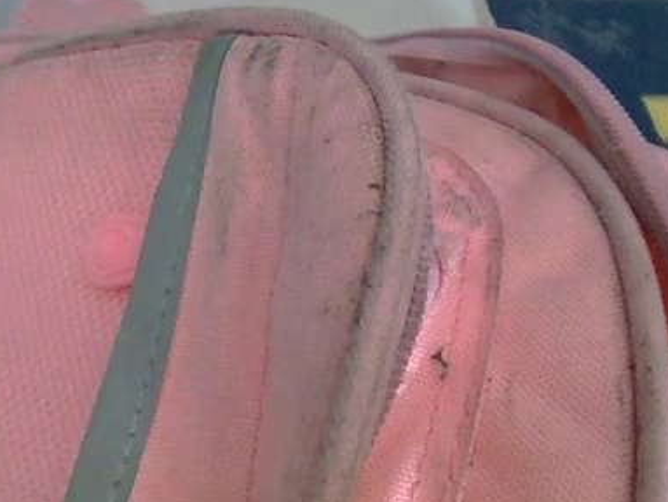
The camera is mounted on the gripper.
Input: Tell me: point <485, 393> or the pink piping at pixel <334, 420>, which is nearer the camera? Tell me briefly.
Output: Closer: the pink piping at pixel <334, 420>
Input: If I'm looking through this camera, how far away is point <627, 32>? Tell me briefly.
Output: Roughly 17.0 in.
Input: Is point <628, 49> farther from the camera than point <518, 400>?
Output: yes
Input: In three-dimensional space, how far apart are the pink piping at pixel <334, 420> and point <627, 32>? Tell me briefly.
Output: Looks like 16.6 in.
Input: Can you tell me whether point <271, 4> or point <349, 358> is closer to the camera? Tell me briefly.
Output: That's point <349, 358>.
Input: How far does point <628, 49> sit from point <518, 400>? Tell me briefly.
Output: approx 14.7 in
